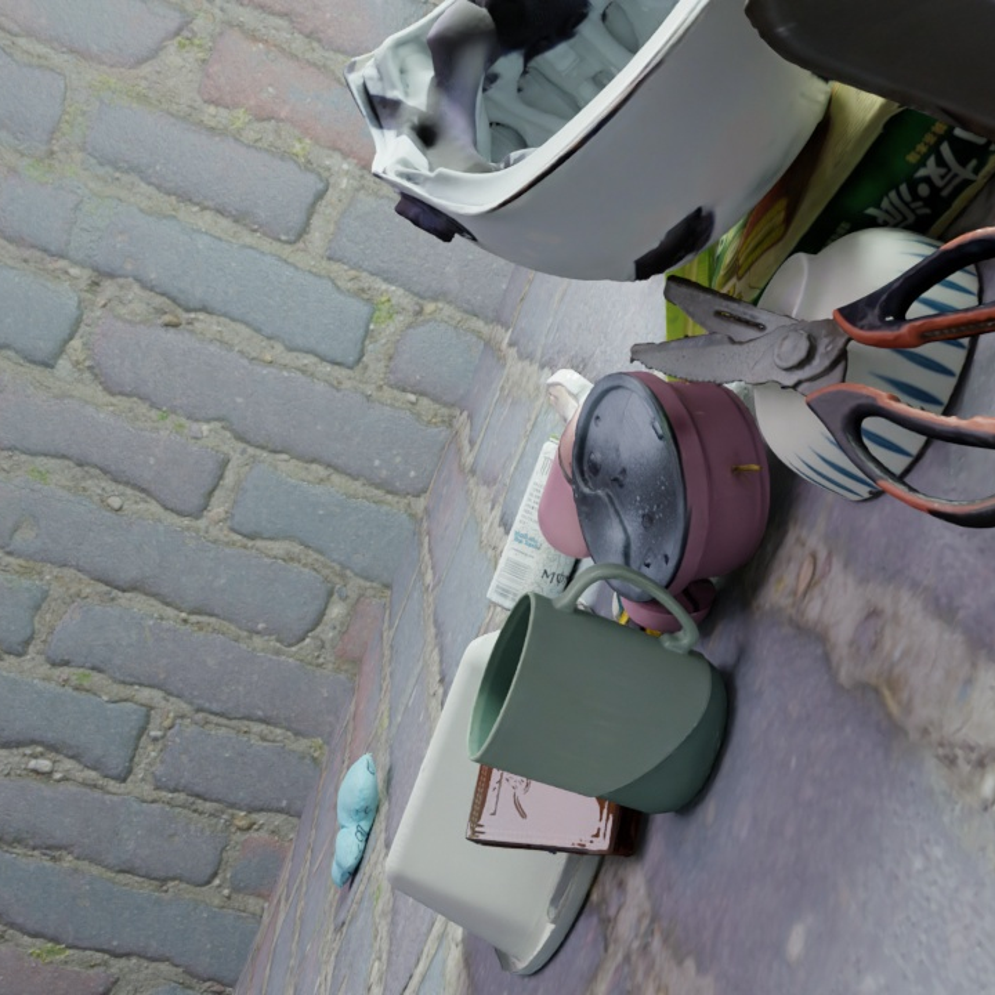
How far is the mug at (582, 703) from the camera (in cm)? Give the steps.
Edges: (488, 657), (726, 731)
Physical size ≈ 11.9 cm
Apparent size = √((726 - 488)² + (731 - 657)²) = 249 px
Focal length ≈ 1270 px
Distance = focal length × physical size / apparent size = 1270 × 11.9 / 249 = 60.7 cm
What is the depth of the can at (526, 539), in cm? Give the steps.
Edges: (556, 440), (493, 603)
Physical size ≈ 14.2 cm
Apparent size = √((556 - 493)² + (603 - 440)²) = 175 px
Distance = focal length × physical size / apparent size = 1270 × 14.2 / 175 = 103.1 cm
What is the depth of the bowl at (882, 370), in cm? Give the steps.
Edges: (863, 229), (862, 501)
Physical size ≈ 11.6 cm
Apparent size = √((863 - 862)² + (501 - 229)²) = 272 px
Distance = focal length × physical size / apparent size = 1270 × 11.6 / 272 = 54.2 cm
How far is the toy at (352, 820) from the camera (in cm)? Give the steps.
Edges: (361, 755), (351, 879)
Physical size ≈ 15.8 cm
Apparent size = √((361 - 351)² + (879 - 755)²) = 124 px
Distance = focal length × physical size / apparent size = 1270 × 15.8 / 124 = 161.8 cm
